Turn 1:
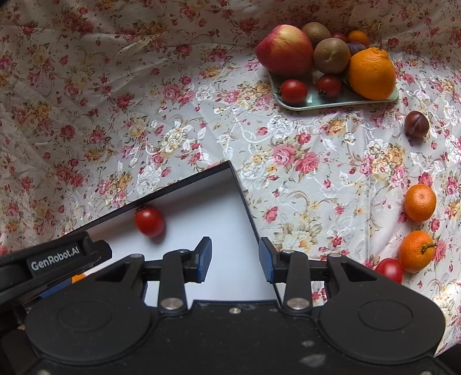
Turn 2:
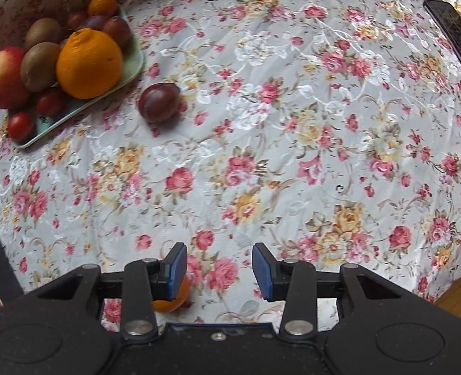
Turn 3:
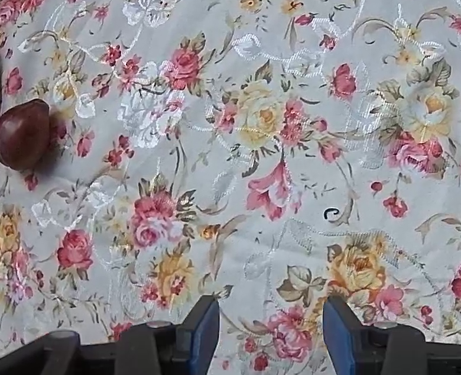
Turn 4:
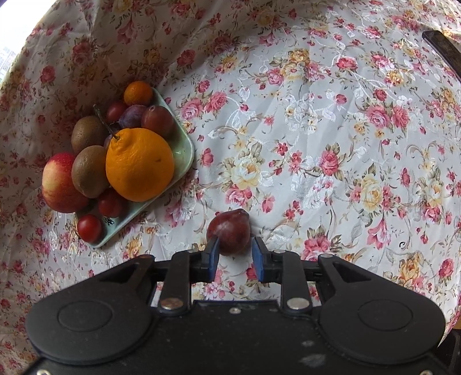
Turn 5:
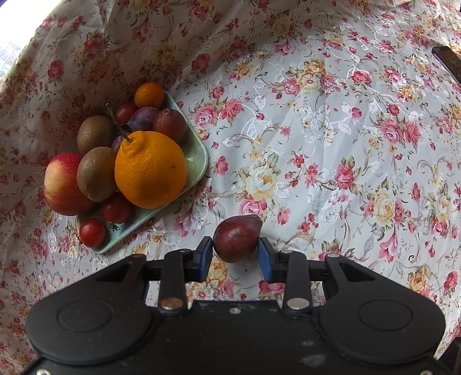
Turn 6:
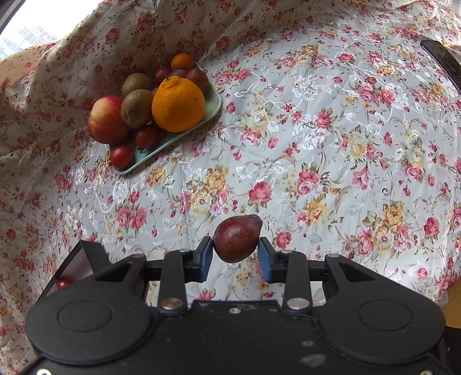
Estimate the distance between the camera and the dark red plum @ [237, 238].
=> The camera is 13.0 centimeters from the dark red plum @ [237, 238].
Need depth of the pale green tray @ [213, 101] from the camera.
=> About 27.3 centimeters.
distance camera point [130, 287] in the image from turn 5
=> Looks like 6.1 centimeters.
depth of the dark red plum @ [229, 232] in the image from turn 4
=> Around 14.3 centimeters.
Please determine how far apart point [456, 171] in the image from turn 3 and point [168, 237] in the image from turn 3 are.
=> About 14.6 centimeters apart.
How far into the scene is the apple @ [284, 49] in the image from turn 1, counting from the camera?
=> 21.2 centimeters or so.
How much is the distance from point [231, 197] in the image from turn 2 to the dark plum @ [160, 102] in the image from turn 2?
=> They're about 10.2 centimeters apart.
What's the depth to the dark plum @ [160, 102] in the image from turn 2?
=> It's about 22.2 centimeters away.
